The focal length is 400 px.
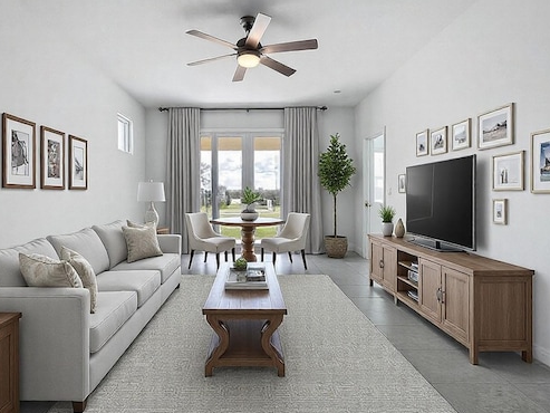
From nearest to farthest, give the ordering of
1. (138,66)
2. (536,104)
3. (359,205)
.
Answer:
(536,104), (138,66), (359,205)

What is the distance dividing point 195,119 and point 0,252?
208 inches

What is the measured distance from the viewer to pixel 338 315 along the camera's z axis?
3.86 m

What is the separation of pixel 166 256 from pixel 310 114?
4.17m

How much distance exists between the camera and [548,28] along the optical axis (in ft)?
8.89

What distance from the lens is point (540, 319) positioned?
286 centimetres

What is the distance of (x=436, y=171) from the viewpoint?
394cm

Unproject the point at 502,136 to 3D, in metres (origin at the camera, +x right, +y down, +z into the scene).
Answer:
(1.74, -0.54, 3.18)

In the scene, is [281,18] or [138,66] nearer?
[281,18]

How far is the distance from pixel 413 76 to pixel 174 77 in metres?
3.09

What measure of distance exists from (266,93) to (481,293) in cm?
461

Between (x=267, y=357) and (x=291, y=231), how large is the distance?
3.96m

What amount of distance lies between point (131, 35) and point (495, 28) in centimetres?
328

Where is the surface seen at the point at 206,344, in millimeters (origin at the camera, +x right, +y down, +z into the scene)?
(-529, 1059, 3103)

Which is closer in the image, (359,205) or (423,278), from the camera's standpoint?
(423,278)

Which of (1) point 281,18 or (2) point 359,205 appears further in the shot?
(2) point 359,205

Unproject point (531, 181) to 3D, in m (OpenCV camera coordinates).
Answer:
(1.78, -0.18, 2.90)

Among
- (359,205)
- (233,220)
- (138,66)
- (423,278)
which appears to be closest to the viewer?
(423,278)

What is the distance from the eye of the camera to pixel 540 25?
277cm

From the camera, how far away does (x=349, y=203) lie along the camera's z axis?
7.73 m

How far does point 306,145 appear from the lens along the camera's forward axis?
746cm

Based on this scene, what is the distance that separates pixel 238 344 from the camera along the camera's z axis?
9.26ft

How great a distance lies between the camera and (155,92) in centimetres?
620
